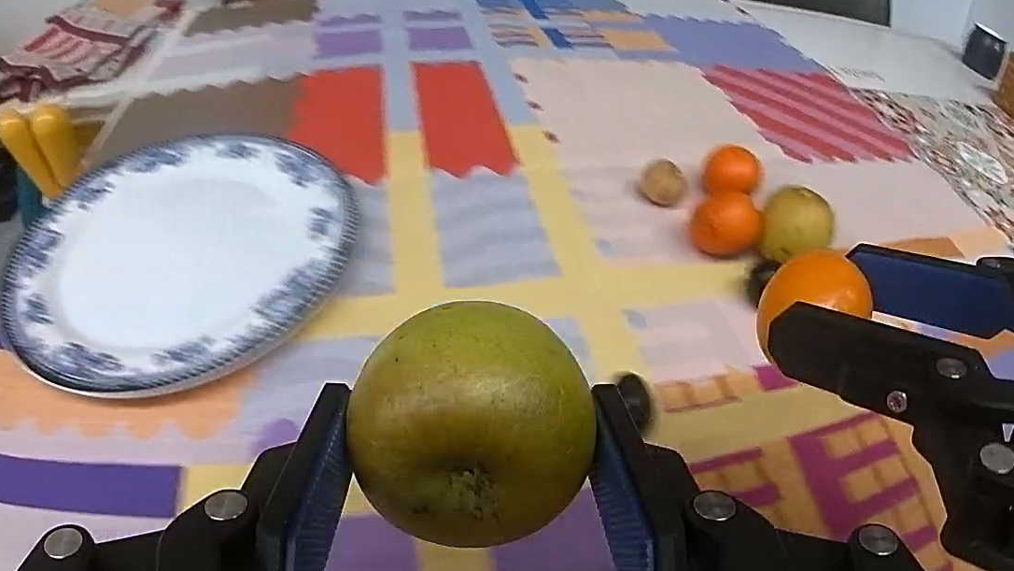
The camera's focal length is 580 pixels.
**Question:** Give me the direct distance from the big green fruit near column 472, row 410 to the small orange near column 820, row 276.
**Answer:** 0.102 m

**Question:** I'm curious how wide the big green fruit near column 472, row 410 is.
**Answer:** 0.046 m

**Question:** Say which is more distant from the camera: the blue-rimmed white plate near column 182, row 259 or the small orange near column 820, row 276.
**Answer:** the blue-rimmed white plate

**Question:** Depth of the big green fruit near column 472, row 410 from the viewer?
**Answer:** 0.094 m

